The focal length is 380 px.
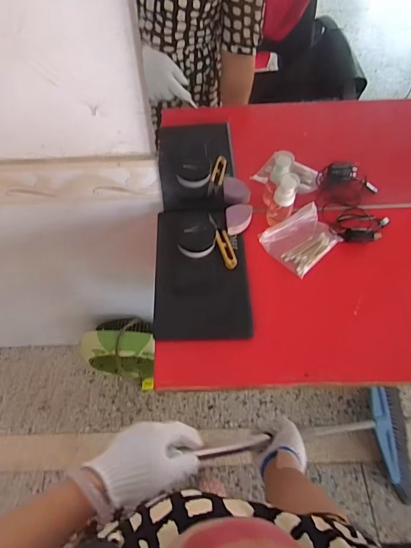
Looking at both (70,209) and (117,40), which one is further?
(70,209)

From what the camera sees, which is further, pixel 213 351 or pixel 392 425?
pixel 392 425

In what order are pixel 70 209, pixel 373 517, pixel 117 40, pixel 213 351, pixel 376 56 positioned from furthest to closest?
pixel 376 56 → pixel 373 517 → pixel 70 209 → pixel 213 351 → pixel 117 40

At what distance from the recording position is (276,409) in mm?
1347

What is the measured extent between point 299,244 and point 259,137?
0.29 metres

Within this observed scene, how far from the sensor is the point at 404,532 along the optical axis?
1.21m

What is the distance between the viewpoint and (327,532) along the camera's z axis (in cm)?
30.4

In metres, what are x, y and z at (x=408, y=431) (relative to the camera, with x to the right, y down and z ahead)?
(0.639, 0.477, 1.344)

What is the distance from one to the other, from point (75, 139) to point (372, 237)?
1.615 feet

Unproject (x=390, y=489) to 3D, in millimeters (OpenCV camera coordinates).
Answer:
(520, 593, 1231)

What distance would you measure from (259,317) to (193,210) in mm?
215

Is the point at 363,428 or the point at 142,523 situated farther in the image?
the point at 363,428

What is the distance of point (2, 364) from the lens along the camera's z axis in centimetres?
138.7

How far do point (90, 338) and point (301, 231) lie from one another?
28.67 inches

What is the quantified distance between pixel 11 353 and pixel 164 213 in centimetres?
103.9

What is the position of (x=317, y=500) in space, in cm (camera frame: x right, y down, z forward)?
(13.3, 26.5, 52.0)

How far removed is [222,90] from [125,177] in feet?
1.65

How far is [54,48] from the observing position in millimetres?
395

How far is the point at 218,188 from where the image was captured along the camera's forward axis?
692 millimetres

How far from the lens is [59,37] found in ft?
1.26

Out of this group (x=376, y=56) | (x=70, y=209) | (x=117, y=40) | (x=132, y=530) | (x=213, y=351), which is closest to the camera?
(x=132, y=530)

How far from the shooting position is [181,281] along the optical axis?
60.9 centimetres

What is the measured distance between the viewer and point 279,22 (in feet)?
3.98
